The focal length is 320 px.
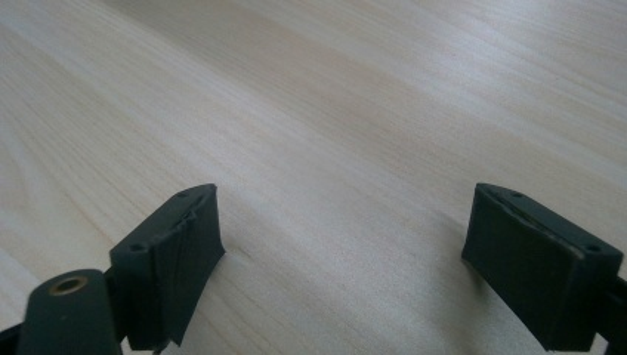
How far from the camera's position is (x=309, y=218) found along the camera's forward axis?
11.0cm

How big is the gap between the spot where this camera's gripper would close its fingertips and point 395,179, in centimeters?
2.3

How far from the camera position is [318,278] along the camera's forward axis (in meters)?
0.10

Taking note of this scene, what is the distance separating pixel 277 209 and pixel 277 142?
0.03 m

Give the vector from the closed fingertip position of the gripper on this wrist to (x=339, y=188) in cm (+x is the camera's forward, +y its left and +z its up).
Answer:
(0.3, -0.1, 0.2)

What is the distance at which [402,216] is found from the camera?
0.363ft

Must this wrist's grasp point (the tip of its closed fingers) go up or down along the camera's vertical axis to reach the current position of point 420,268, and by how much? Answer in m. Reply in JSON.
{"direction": "down", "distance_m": 0.023}

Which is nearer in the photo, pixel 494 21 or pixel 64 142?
pixel 64 142

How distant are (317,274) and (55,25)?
0.579 ft

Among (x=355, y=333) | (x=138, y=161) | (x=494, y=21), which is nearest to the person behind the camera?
(x=355, y=333)

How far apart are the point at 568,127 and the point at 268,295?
132mm

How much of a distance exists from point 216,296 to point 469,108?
4.72 inches

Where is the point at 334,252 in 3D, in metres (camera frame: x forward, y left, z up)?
(0.105, -0.007, -0.024)

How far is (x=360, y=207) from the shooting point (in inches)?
4.41

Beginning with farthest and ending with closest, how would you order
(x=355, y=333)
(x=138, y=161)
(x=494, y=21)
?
(x=494, y=21) → (x=138, y=161) → (x=355, y=333)

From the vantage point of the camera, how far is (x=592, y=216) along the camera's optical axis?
0.11 m

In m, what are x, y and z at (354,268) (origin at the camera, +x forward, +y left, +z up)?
(0.102, -0.013, -0.029)

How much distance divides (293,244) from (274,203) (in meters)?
0.02

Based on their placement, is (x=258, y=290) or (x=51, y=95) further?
(x=51, y=95)

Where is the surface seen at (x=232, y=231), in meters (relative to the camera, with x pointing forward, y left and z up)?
(0.108, 0.027, -0.018)

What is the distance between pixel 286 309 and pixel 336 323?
0.051ft

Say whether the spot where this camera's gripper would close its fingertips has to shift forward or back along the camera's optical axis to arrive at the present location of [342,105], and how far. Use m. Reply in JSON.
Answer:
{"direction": "forward", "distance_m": 0.021}

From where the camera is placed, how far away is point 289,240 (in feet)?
0.35

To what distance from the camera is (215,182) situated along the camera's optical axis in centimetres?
11.7

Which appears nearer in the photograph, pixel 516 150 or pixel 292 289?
pixel 292 289

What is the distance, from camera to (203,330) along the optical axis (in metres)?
0.09

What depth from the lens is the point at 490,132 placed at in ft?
0.42
